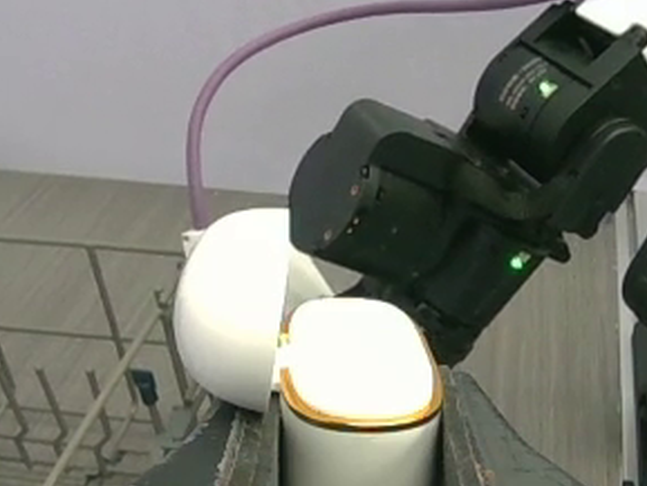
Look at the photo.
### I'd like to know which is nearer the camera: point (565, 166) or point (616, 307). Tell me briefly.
Point (565, 166) and point (616, 307) differ in depth, and the closer of them is point (565, 166).

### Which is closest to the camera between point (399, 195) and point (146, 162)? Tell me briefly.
Of the two, point (399, 195) and point (146, 162), the one nearest the camera is point (399, 195).

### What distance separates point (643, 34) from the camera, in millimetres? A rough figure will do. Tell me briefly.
The depth of point (643, 34) is 350 millimeters.

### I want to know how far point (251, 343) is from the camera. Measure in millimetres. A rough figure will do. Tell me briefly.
From where the picture was taken, point (251, 343) is about 113 millimeters away.

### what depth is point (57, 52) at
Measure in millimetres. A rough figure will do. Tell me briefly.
The distance from the camera to point (57, 52) is 894 millimeters.

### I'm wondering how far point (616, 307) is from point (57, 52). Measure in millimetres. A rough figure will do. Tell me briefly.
The vector from point (57, 52) to point (616, 307) has a length of 589 millimeters.

